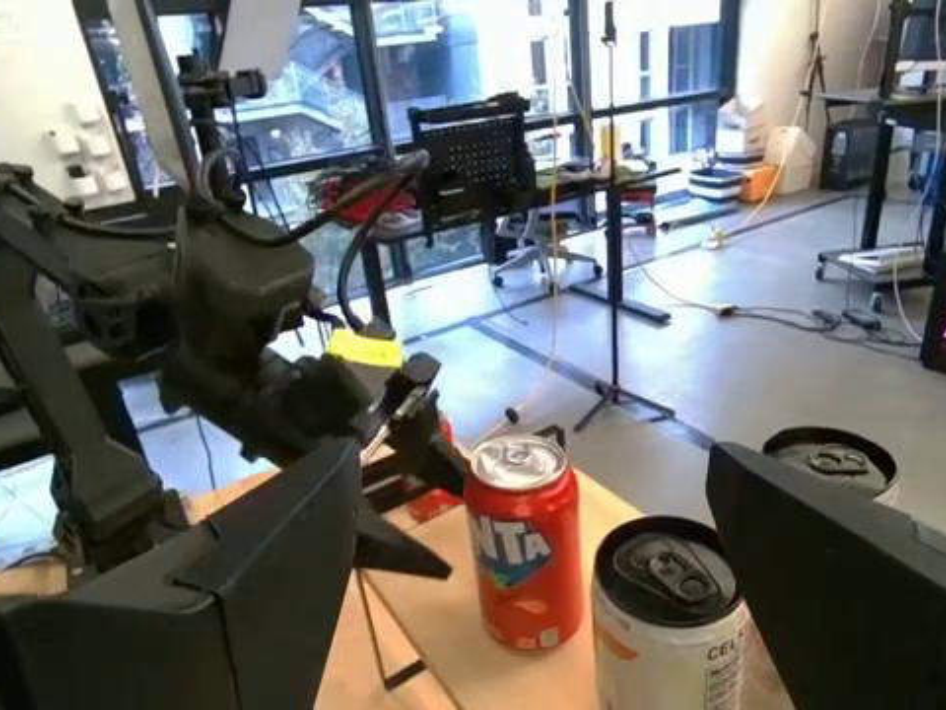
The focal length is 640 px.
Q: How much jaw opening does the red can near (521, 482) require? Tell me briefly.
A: Width-wise, the red can near (521, 482) comes in at 58 millimetres.
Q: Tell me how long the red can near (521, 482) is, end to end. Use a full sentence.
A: The actual length of the red can near (521, 482) is close to 129 millimetres.
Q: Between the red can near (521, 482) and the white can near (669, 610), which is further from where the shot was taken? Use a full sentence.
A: Between the white can near (669, 610) and the red can near (521, 482), the object deeper in the scene is the red can.
